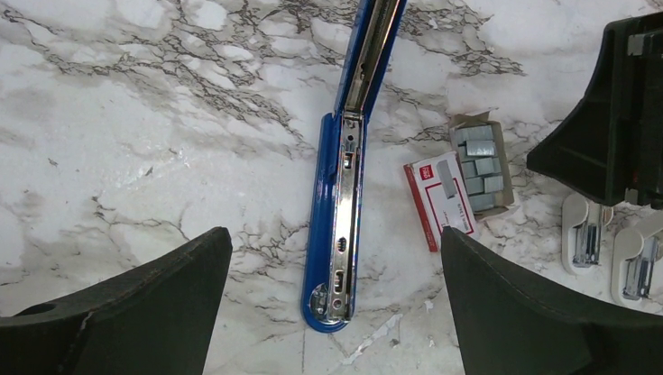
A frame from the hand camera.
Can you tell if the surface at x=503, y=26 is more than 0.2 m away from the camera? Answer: yes
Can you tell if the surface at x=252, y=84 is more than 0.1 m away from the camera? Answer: yes
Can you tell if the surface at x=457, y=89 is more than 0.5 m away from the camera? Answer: no
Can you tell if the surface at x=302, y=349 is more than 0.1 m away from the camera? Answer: yes
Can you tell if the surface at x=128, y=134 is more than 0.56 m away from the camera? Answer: no
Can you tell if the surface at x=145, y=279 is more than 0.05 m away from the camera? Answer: yes
